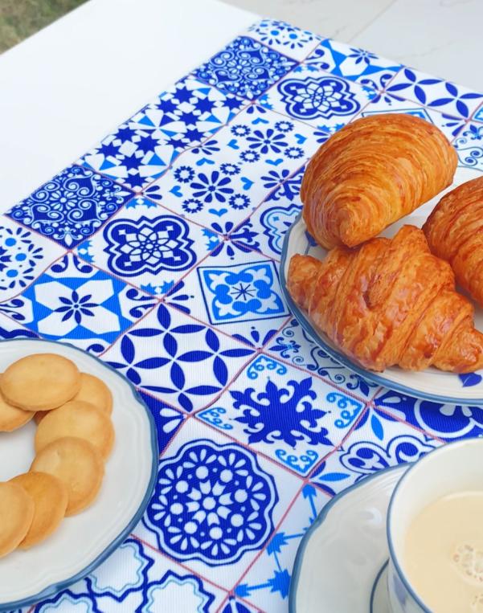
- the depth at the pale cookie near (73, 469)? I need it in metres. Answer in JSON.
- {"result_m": 0.696}
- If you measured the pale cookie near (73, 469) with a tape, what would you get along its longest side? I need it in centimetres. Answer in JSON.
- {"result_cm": 4.2}
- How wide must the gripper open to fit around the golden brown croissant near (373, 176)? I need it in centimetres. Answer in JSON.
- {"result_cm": 7.4}
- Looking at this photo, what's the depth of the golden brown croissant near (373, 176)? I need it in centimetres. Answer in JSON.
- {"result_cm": 80.2}
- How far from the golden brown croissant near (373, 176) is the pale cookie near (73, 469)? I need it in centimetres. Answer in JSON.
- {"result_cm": 28.5}
